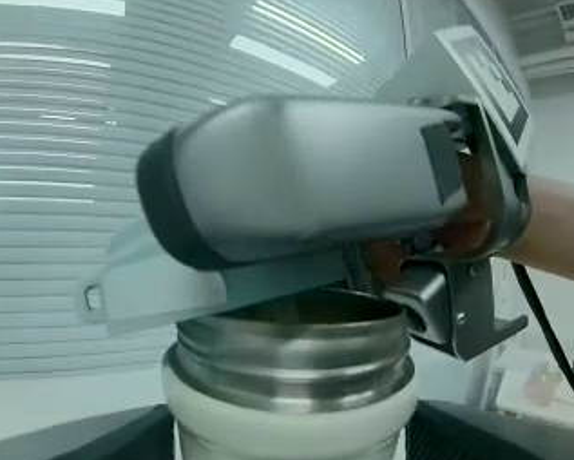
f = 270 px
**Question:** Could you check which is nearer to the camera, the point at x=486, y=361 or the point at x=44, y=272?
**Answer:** point at x=44, y=272

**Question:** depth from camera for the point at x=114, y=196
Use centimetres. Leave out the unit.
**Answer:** 36.8

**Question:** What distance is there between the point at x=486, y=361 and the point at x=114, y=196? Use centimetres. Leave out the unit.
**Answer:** 169.2

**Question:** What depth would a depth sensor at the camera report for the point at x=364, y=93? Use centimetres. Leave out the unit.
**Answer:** 65.7

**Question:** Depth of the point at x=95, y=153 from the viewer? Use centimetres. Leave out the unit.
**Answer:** 35.1

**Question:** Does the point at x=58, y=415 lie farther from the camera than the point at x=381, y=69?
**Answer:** no

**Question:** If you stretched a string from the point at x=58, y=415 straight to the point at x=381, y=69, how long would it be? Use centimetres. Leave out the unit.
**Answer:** 99.2

